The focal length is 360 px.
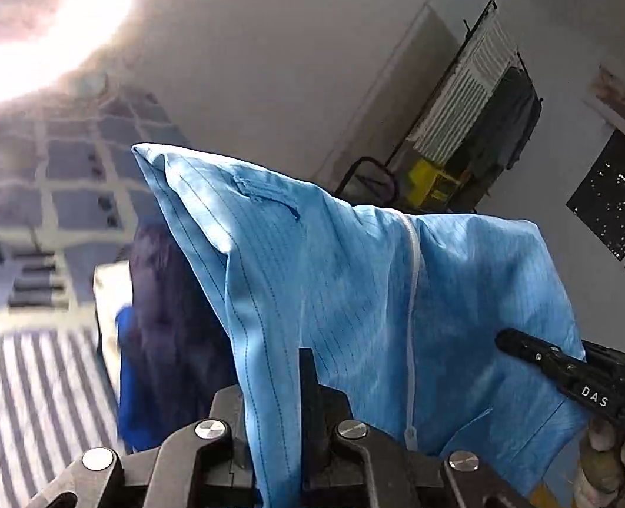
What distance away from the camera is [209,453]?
0.235ft

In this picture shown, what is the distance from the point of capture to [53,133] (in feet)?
2.204

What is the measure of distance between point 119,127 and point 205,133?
60.6cm

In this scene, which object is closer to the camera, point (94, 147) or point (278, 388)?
point (278, 388)

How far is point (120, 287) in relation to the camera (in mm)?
316

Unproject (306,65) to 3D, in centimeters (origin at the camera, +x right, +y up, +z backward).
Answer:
(-1.1, 81.8, -143.0)

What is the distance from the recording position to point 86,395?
1.041 feet

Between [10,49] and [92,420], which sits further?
[92,420]

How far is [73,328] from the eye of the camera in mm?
373

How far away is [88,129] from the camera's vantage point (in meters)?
0.766

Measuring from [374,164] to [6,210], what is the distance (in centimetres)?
191.5

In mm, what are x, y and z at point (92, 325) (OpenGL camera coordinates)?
(-275, -88, -393)

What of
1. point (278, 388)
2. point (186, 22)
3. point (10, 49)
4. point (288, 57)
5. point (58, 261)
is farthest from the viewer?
point (288, 57)

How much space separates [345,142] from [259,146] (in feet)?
1.619

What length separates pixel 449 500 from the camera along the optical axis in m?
0.061

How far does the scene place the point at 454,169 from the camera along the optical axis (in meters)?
2.520

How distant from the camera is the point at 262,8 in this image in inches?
45.29

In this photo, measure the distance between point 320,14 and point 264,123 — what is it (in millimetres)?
559

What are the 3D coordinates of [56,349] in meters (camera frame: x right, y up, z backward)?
(-0.295, -0.109, -0.335)

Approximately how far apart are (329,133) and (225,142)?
1.803 ft

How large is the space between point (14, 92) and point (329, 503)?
16.31 inches

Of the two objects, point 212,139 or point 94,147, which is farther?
point 212,139

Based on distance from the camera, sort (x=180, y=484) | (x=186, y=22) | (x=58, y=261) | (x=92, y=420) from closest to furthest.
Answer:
1. (x=180, y=484)
2. (x=92, y=420)
3. (x=58, y=261)
4. (x=186, y=22)
